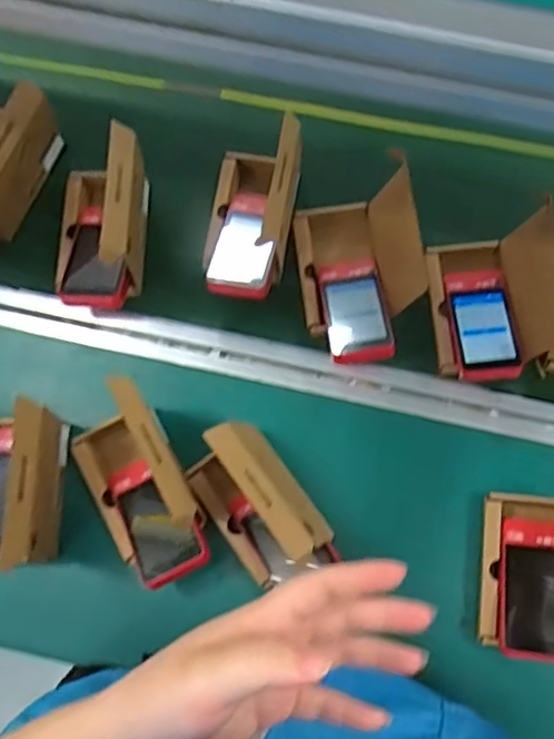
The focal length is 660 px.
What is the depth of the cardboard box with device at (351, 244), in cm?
67.3
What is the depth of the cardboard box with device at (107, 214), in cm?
66.2
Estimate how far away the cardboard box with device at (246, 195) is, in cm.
67.2
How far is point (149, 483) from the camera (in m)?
0.548
